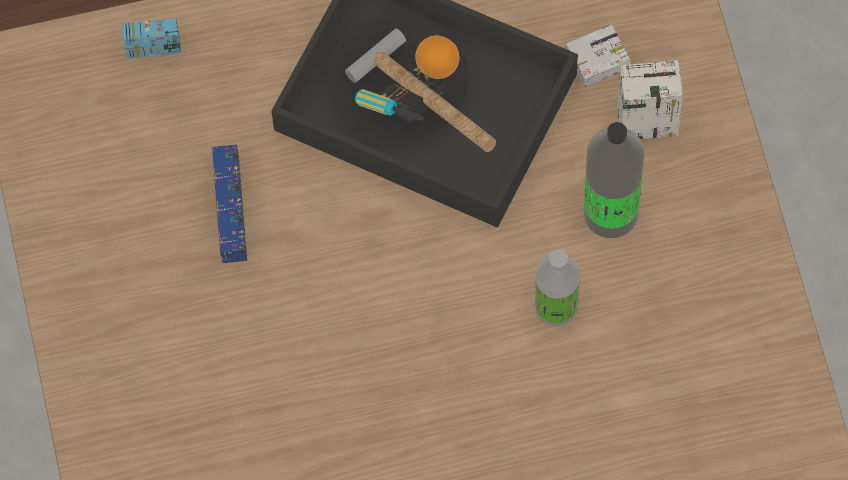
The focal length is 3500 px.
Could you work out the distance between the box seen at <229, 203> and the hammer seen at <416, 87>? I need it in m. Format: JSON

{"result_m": 0.35}

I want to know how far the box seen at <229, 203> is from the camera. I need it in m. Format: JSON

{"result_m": 5.55}

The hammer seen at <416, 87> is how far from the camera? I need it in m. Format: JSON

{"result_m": 5.61}

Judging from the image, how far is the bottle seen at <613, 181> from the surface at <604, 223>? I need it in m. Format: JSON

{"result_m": 0.17}

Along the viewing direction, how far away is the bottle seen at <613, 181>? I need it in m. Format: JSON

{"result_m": 5.37}

